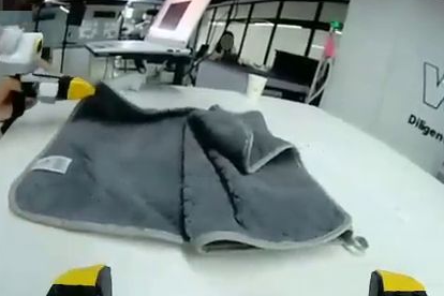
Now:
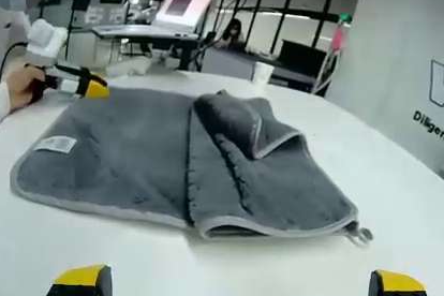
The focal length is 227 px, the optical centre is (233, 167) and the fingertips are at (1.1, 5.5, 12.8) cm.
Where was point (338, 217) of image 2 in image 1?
[332, 227]
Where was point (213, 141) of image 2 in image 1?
[207, 156]
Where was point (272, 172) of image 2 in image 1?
[266, 185]
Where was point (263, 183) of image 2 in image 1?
[257, 197]
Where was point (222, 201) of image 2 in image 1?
[217, 216]
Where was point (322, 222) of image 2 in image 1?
[316, 233]
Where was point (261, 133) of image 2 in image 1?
[253, 147]
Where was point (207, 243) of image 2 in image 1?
[203, 258]
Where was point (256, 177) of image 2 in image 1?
[250, 191]
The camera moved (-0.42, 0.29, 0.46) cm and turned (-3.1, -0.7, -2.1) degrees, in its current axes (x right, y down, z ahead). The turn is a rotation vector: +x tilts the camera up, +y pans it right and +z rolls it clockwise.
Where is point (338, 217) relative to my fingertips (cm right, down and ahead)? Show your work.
Match in image 1: (332, 227)
Lens distortion: too large to triangulate
Depth ≈ 20.2 cm
Right of the camera ≈ 10.2 cm
Down from the camera ≈ 4.9 cm
Offset = (right, down, depth) - fingertips = (10.2, 4.9, 20.2) - (1.1, 5.5, 12.8) = (9.1, -0.6, 7.4) cm
Is that point where the fingertips would close? no
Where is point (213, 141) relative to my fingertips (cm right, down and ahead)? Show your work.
Match in image 1: (207, 156)
Lens distortion: small
Without the rotation = (207, 156) rotated by (3.1, 0.7, 2.1) degrees = (210, 143)
Shift in x = 210 - 213 = -3 px, too small to triangulate
Depth ≈ 27.4 cm
Right of the camera ≈ -2.4 cm
Down from the camera ≈ -3.3 cm
Offset = (right, down, depth) - fingertips = (-2.4, -3.3, 27.4) - (1.1, 5.5, 12.8) = (-3.5, -8.8, 14.6) cm
Is that point where the fingertips would close? no
